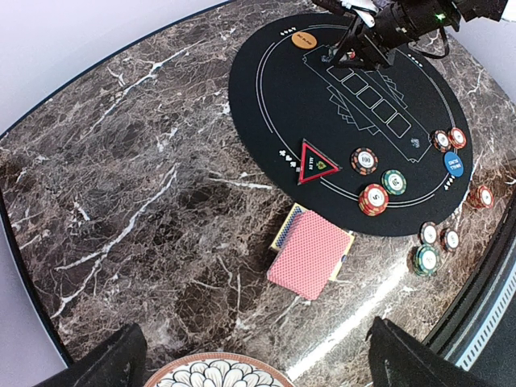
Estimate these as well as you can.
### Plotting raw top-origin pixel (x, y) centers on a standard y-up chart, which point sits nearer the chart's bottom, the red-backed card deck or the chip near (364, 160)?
the chip

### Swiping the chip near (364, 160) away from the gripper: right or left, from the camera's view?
right

